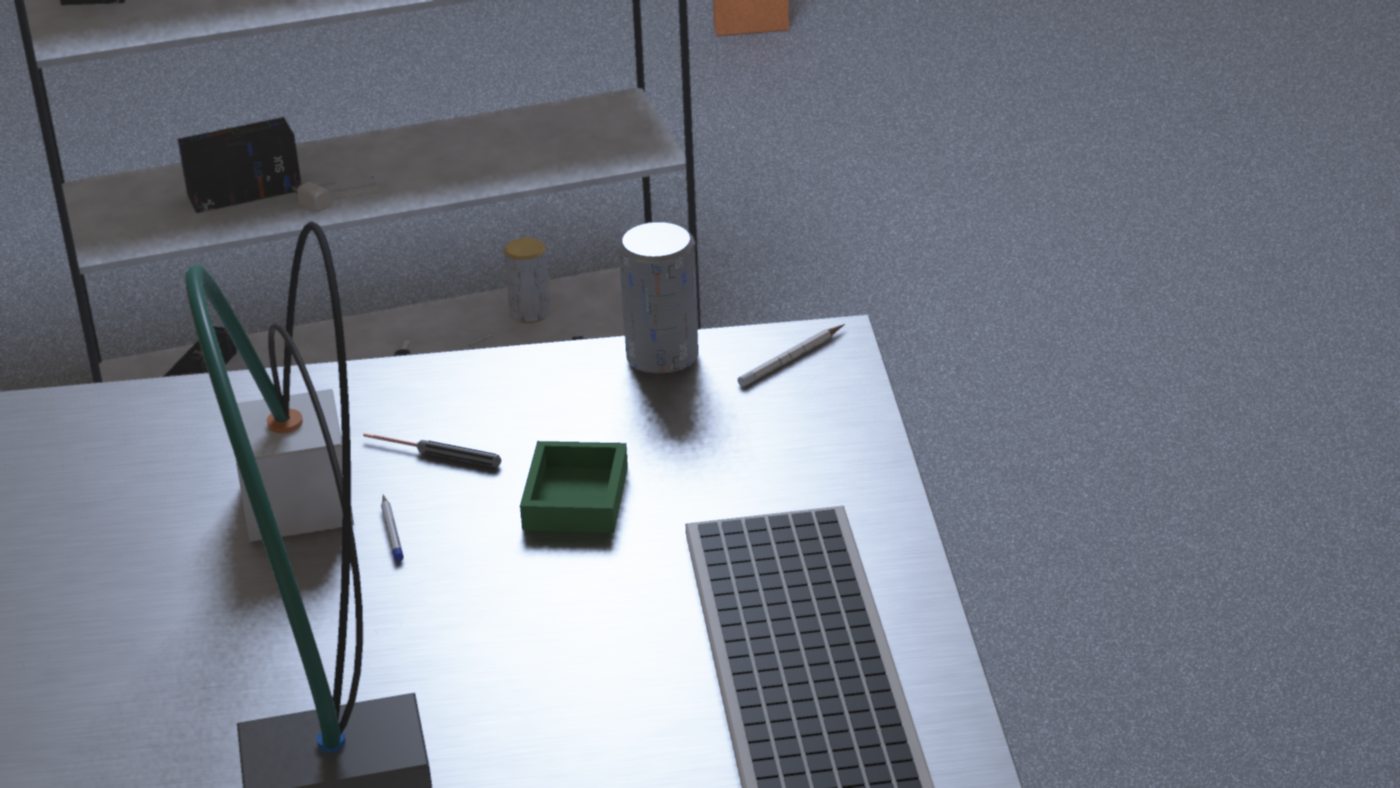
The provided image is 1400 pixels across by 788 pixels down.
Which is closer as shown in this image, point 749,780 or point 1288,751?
point 749,780

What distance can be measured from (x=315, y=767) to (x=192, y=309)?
0.34m

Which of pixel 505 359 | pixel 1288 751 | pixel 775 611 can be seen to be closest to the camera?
pixel 775 611

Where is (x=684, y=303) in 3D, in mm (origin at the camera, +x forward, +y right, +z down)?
(2097, -14, -79)

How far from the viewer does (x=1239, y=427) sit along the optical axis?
3493 mm

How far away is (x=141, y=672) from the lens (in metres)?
1.81

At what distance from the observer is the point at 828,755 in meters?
1.68

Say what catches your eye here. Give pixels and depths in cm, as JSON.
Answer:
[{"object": "pen", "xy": [392, 530], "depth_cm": 193.6}, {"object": "keyboard", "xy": [802, 654], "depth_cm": 177.8}]

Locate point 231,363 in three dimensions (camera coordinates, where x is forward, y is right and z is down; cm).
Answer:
(372.1, -72.7, -4.7)

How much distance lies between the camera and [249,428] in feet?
6.35

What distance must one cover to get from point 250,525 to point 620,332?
1.85 m

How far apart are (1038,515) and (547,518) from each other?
1.52 m

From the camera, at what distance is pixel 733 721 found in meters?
1.72

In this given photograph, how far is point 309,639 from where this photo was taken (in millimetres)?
1545

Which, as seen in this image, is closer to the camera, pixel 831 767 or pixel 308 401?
pixel 831 767

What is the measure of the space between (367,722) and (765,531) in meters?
0.41

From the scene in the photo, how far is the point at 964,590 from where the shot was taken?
3197mm

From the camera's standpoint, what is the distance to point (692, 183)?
3.56 meters
